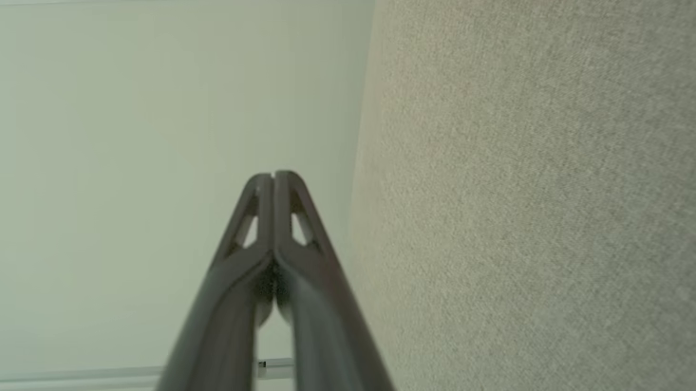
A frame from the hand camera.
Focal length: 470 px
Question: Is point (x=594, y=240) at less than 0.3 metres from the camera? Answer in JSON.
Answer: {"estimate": true}

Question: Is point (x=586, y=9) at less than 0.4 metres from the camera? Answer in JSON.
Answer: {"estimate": true}

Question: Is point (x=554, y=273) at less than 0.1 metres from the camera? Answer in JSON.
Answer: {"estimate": false}

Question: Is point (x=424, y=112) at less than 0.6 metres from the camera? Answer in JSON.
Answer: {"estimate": true}

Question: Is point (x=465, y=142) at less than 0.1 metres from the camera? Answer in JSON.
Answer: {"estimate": false}

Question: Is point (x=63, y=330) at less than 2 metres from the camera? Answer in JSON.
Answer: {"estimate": true}

